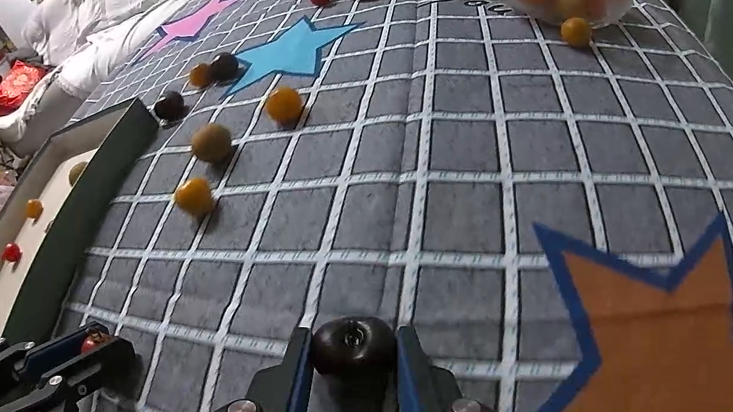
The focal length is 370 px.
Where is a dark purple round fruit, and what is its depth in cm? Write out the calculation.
Pixel: (345, 347)
Edges: (353, 317), (353, 376)
Size in the image = 376 − 317 = 59 px
Real size ≈ 1.8 cm
Distance = focal length × real size / size in the image = 370 × 1.8 / 59 = 11.3 cm
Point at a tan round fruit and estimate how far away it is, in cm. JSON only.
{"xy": [211, 143], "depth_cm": 20.7}
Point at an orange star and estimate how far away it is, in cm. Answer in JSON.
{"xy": [647, 382], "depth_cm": 9.2}
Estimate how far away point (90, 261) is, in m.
0.215
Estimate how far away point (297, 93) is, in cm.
21.4
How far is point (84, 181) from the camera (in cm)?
22.0
